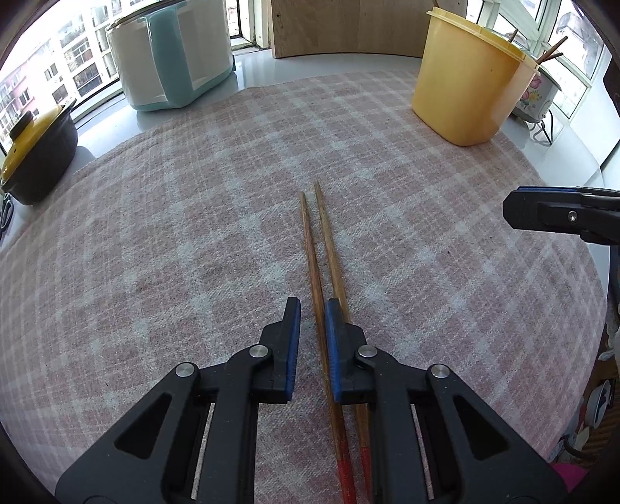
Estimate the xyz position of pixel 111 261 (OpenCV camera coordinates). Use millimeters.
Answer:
(-152, 12, 135)

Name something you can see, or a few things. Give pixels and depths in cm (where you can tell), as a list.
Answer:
- wooden board (348,27)
- yellow bin (465,89): 15.7 cm
- flowered pot (538,93)
- yellow lid (36,133)
- pink plaid cloth (155,232): 14.8 cm

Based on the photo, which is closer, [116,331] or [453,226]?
[116,331]

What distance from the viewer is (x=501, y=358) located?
11.6 centimetres

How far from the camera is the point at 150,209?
15.7 centimetres

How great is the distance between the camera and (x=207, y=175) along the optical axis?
174mm

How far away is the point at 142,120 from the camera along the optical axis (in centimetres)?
22.3

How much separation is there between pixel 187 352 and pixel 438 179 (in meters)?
0.23

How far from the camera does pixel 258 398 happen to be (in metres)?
0.06

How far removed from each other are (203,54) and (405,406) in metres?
0.34

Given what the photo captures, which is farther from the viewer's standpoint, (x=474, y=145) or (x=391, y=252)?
(x=474, y=145)

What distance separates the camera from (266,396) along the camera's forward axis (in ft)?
0.21

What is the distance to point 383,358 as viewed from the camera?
7.3cm

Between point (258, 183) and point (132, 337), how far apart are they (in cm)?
14.2

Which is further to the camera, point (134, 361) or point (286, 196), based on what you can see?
point (286, 196)

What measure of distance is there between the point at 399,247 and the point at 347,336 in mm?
87

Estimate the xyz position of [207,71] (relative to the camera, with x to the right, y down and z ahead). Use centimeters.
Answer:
(-12.8, -21.5, 21.8)

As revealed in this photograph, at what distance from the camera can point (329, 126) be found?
21.0 centimetres
